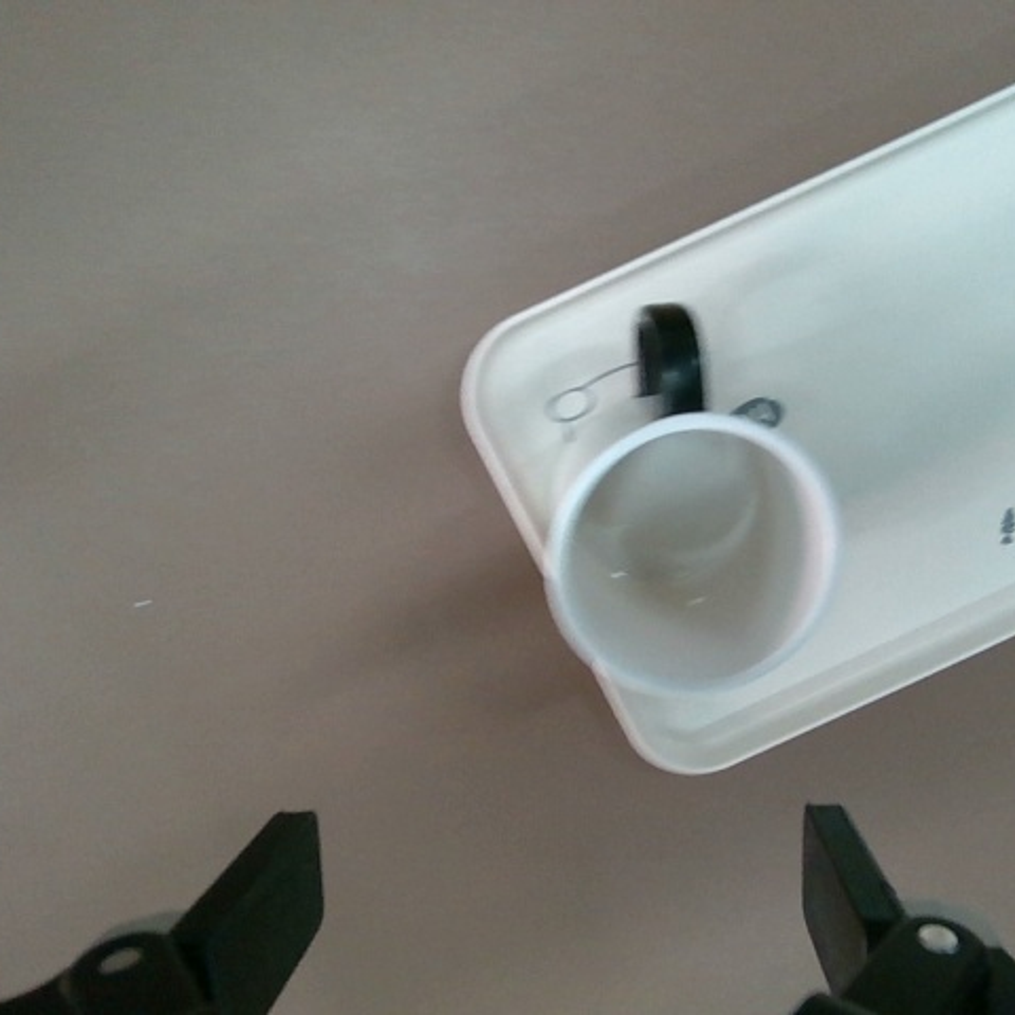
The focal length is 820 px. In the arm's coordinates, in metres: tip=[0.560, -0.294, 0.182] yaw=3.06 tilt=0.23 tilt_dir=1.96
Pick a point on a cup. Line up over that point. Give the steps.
Cup: pixel (692, 533)
Where the gripper would land: (545, 536)
Offset right in the image ≈ 0.062 m
Offset up in the image ≈ -0.003 m
Image right, in the arm's axes = (cos(yaw), sin(yaw)) = (cos(3.06), sin(3.06)) = (-0.997, 0.082)
Image up, in the arm's axes = (-sin(yaw), cos(yaw)) = (-0.082, -0.997)
Move = offset right × image right + offset up × image up = 0.062 × (-0.997, 0.082) + (-0.003) × (-0.082, -0.997) = (-0.062, 0.008) m
Goal = tip + move = (0.560, -0.294) + (-0.062, 0.008) = (0.498, -0.286) m
Length of the move = √((-0.062)² + 0.008²) = 0.063 m
Lined up to begin with (within 0.02 m)? 0.063 ≥ 0.02, so no
